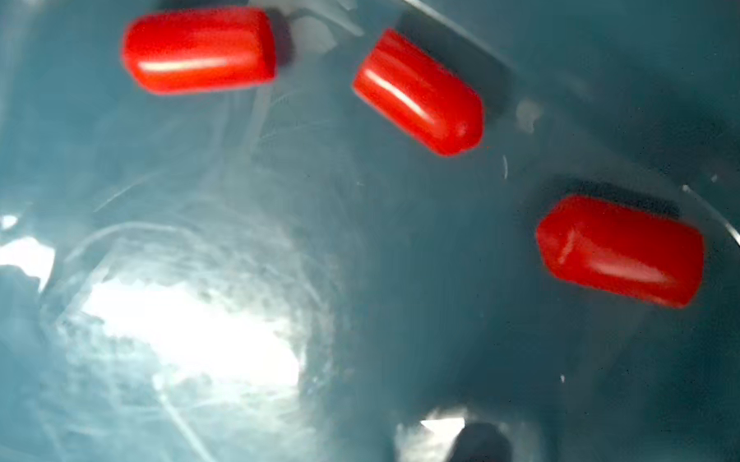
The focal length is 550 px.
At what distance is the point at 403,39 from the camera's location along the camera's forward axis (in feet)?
0.25

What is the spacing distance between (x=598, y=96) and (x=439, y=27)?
0.03 metres

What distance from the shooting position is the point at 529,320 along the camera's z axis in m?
0.09

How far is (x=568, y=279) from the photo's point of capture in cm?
8.0

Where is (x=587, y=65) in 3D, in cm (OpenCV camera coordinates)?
(3.2, -2.3, 7.7)

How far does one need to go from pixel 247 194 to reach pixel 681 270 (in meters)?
0.07

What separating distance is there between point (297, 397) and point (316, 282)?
0.068 ft

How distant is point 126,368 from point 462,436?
0.06 meters

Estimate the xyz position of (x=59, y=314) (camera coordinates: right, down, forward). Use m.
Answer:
(-0.048, 0.012, 0.098)

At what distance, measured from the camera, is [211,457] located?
0.341ft

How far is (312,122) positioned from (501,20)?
1.20 inches

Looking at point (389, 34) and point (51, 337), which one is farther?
point (51, 337)

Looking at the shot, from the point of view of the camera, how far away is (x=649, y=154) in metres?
0.08

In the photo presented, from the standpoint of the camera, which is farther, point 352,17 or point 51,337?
point 51,337

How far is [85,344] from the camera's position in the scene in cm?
9.9

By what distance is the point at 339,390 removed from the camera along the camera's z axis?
0.318 feet

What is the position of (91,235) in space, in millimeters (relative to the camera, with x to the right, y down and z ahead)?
(-41, 1, 93)

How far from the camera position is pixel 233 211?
0.293 ft

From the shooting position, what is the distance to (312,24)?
80 millimetres

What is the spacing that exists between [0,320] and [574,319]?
0.09 metres
